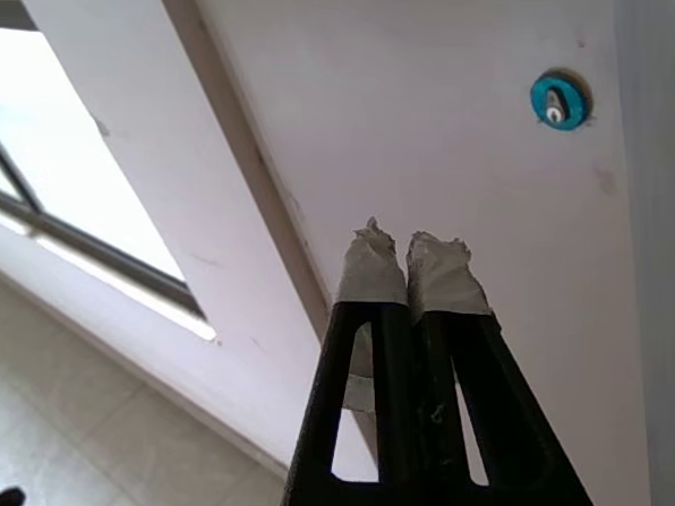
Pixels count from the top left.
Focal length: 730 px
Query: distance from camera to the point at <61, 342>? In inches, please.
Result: 98.9 inches
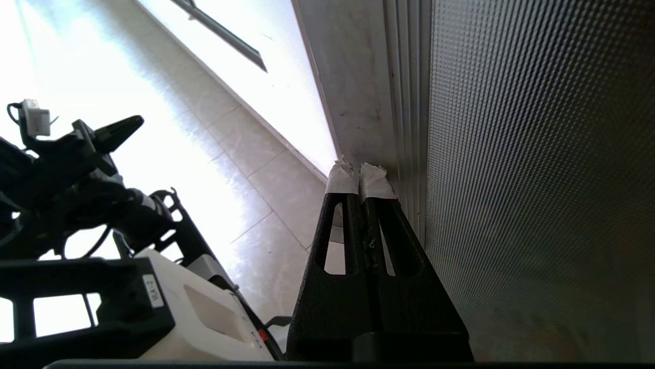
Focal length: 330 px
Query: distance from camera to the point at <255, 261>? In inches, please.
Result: 62.6 inches
